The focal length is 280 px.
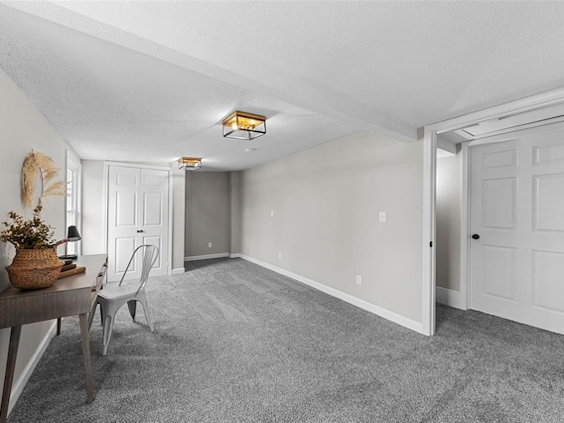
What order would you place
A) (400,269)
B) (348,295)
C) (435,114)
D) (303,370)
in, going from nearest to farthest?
(303,370) → (435,114) → (400,269) → (348,295)

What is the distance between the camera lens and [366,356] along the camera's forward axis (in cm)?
238

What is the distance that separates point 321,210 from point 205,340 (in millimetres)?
2412

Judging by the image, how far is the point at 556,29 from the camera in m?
1.42

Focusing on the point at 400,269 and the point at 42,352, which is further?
the point at 400,269

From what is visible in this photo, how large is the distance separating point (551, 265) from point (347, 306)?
2110 millimetres

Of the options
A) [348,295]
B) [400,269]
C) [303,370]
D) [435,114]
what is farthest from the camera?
[348,295]

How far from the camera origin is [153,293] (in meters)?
4.01

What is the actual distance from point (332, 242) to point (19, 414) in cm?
340

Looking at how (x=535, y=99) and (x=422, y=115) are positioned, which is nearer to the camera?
(x=535, y=99)

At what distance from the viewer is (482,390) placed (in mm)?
1979

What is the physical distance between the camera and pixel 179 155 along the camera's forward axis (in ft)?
14.6

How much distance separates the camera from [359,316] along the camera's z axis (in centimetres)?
328

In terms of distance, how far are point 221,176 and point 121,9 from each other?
5756 mm

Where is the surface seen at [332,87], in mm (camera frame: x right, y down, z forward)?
(359, -893, 2060)

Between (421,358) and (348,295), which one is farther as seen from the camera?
(348,295)

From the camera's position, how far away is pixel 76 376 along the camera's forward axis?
202cm

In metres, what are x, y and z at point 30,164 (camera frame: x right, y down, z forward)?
(-1.86, -0.35, 2.02)

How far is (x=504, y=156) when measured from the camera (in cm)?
329

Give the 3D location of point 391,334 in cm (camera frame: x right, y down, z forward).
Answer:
(108, 121, 283)

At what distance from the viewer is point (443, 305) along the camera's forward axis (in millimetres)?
3747

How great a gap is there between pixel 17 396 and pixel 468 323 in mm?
3955

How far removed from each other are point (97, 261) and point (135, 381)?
4.19ft
